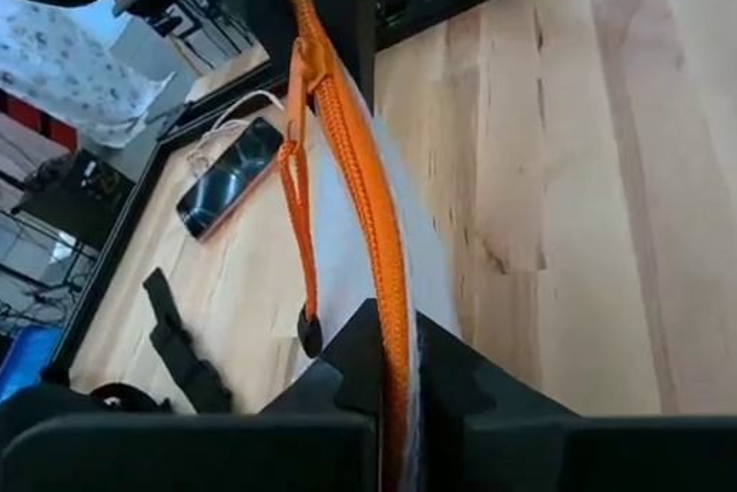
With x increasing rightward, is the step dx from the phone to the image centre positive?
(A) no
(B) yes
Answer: B
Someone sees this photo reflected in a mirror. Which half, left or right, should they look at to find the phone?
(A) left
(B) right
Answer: B
